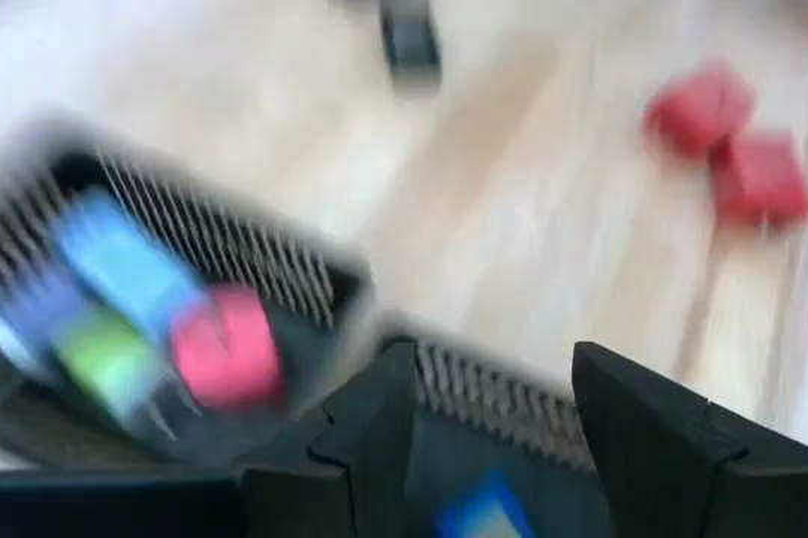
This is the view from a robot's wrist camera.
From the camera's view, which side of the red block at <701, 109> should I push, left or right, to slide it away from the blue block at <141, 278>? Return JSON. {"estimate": "left"}
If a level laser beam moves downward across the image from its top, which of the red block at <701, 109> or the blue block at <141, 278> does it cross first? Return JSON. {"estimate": "the red block"}
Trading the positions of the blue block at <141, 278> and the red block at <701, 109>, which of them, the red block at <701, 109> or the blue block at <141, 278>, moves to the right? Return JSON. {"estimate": "the blue block"}
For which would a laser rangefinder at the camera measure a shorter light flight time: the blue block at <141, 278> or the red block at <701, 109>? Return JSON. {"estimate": "the blue block"}
